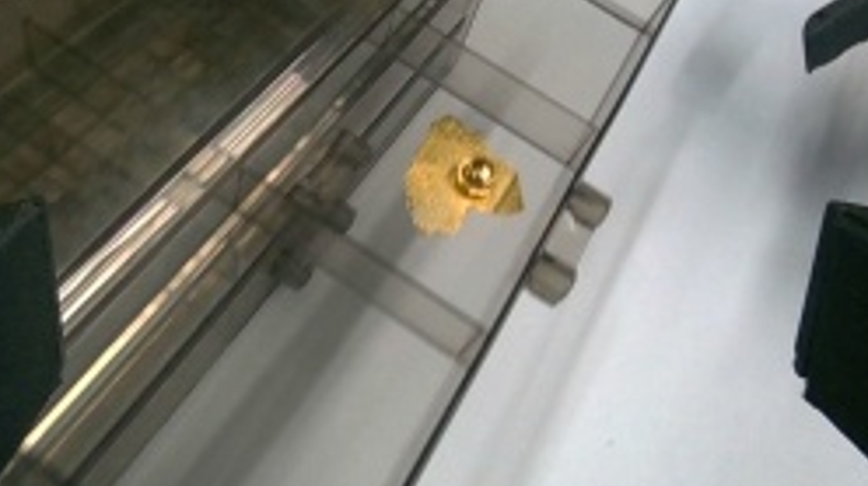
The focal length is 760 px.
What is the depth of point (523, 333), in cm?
26.6
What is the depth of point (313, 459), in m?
0.228
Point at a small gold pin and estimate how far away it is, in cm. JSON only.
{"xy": [460, 180], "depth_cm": 19.8}
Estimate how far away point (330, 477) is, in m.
0.226
